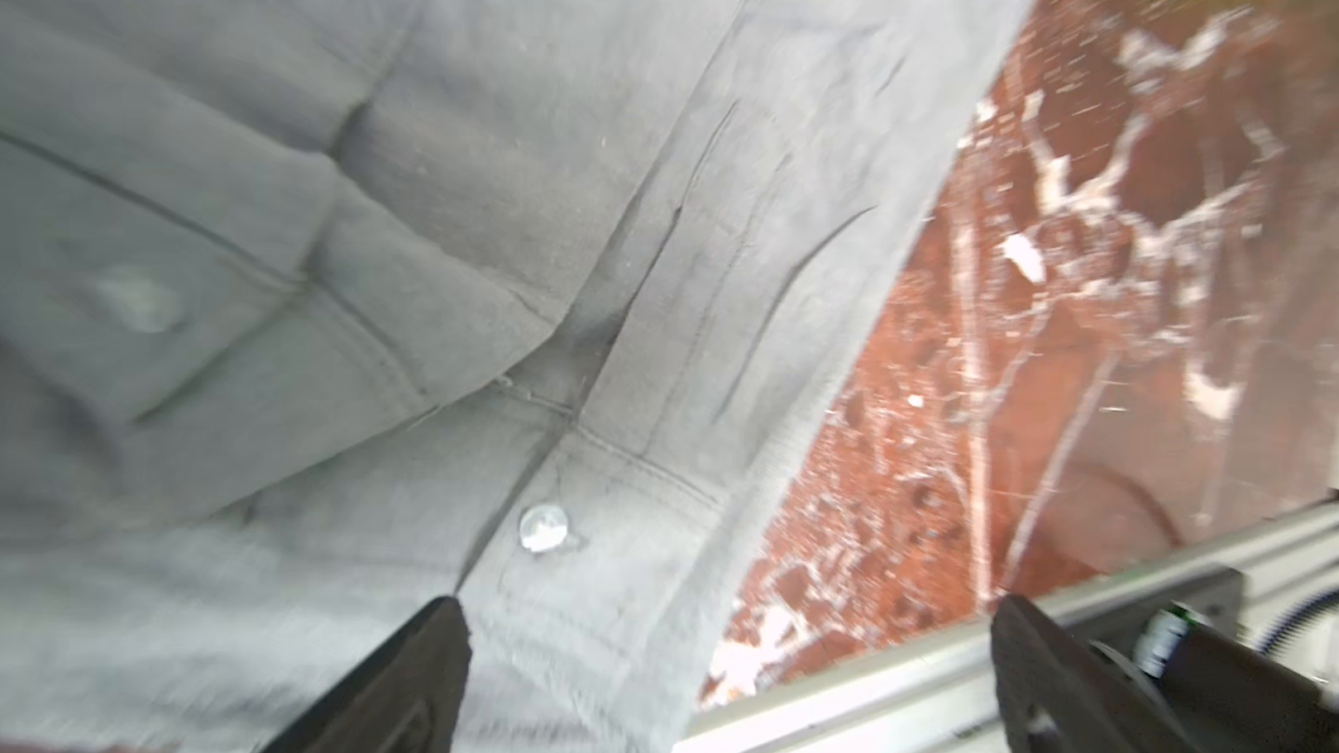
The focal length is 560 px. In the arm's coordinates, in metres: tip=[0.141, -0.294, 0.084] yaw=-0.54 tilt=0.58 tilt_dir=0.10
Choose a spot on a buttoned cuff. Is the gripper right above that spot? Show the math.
Buttoned cuff: pixel (608, 505)
Spot straight below the gripper: (596, 466)
Error right in the picture ≈ 0.003 m
Error up in the picture ≈ -0.012 m
Picture right, in the arm's axes = (cos(yaw), sin(yaw)) = (cos(-0.54), sin(-0.54)) = (0.858, -0.514)
Picture up, in the arm's axes = (-sin(yaw), cos(yaw)) = (0.514, 0.858)
Move = error right × picture right + error up × picture up = 0.003 × (0.858, -0.514) + (-0.012) × (0.514, 0.858) = (-0.004, -0.012) m
Target = tip + move = (0.141, -0.294) + (-0.004, -0.012) = (0.137, -0.306) m
Length of the move = √((-0.004)² + (-0.012)²) = 0.013 m
Lined up (within 0.02 m)? 0.013 < 0.02, so yes
